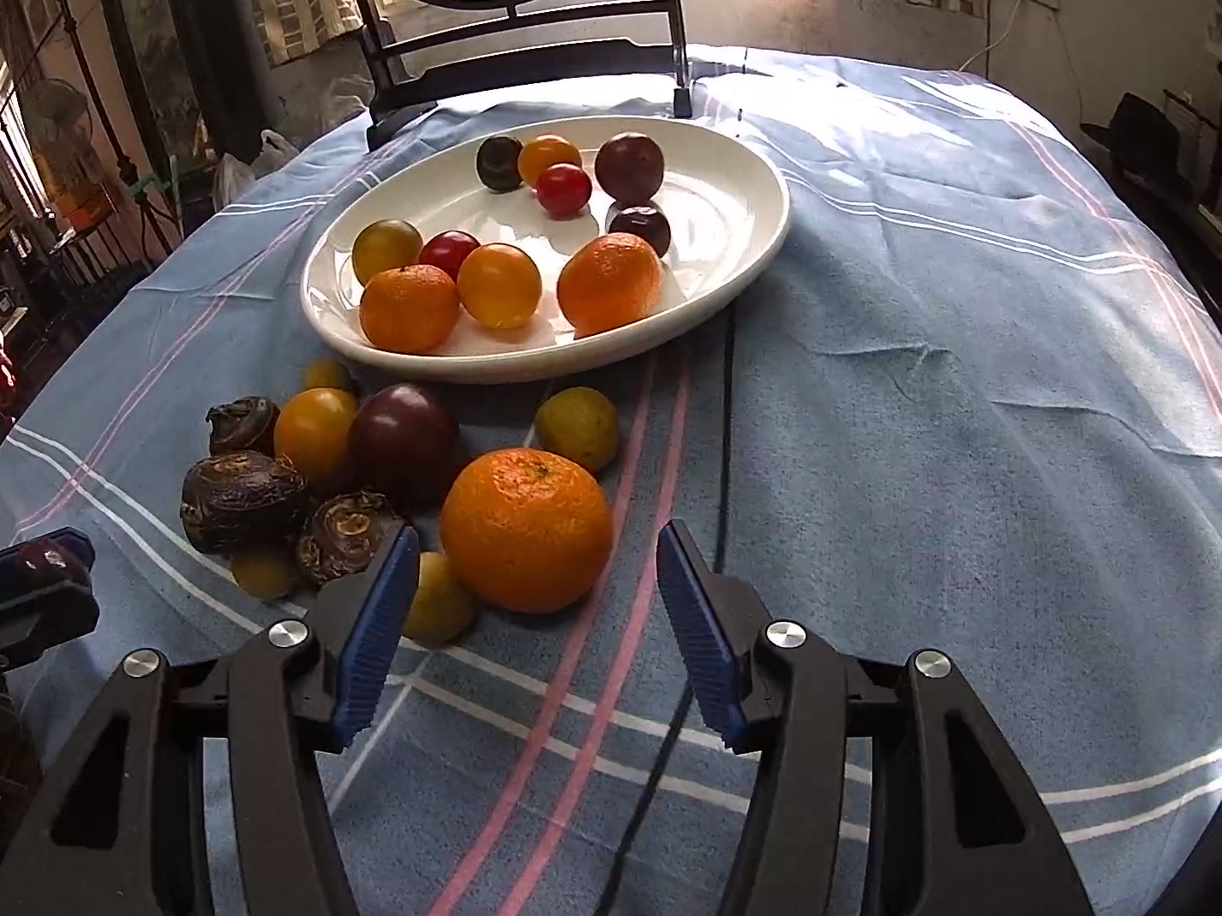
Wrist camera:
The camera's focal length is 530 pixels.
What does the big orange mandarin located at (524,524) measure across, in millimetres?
45 millimetres

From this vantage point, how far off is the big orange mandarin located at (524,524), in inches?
4.9 inches

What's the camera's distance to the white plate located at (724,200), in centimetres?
26.1 centimetres

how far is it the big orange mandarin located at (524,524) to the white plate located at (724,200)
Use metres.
0.221 metres

